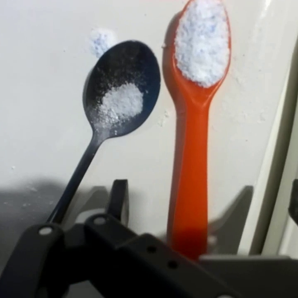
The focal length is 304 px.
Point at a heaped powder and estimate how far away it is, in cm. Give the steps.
Pixel: (203, 42)
Opposite edges: (174, 44), (229, 44)
Apparent size = 229 - 174 = 55 px
Actual size ≈ 3.0 cm
Distance from the camera = focal length * actual size / apparent size = 304 * 3.0 / 55 = 16.6 cm
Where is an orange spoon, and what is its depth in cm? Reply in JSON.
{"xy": [197, 128], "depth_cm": 17.2}
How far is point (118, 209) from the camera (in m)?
0.125
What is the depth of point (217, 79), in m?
0.167
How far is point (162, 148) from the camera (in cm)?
18.3
